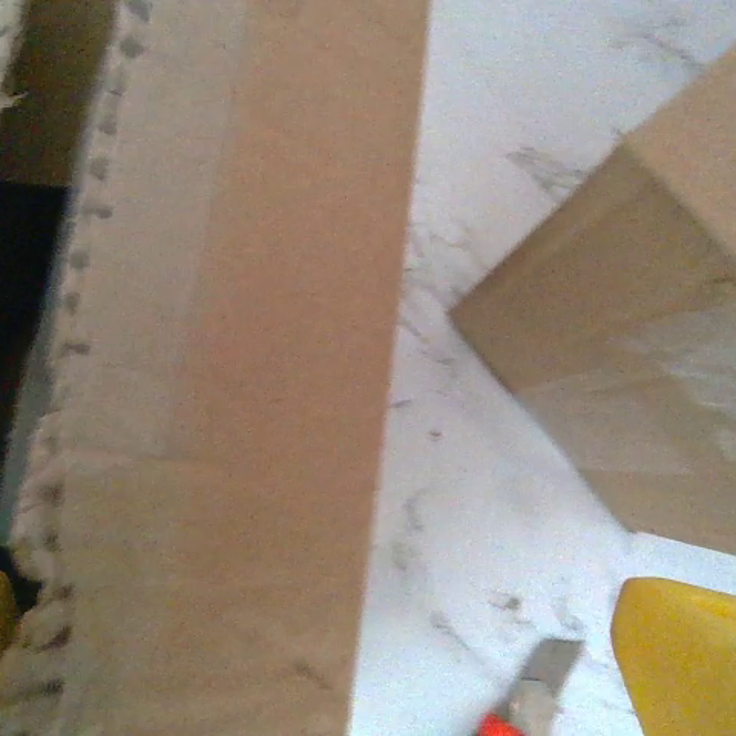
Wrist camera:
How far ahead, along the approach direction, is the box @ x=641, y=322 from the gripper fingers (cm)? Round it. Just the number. 9
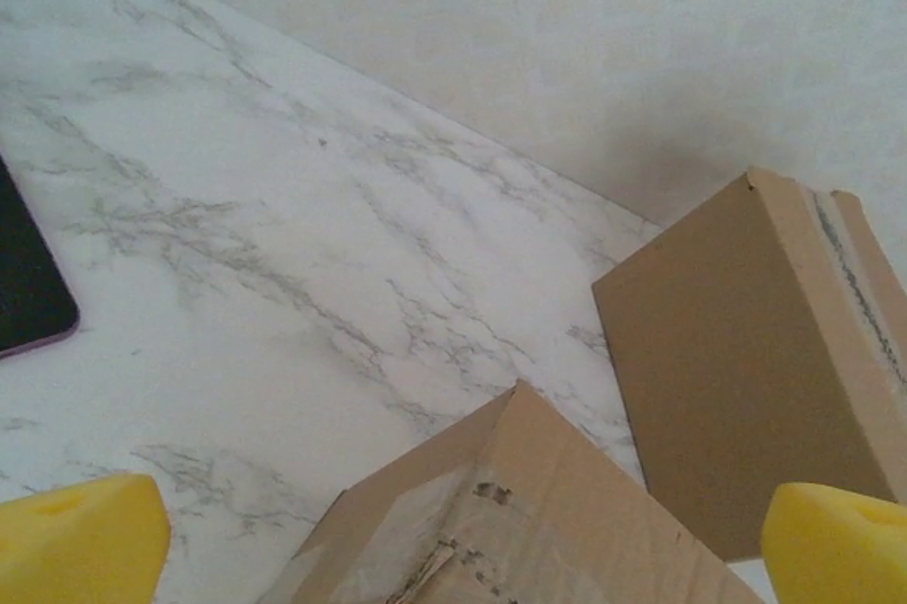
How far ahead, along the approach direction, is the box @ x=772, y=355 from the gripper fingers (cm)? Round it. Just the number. 25
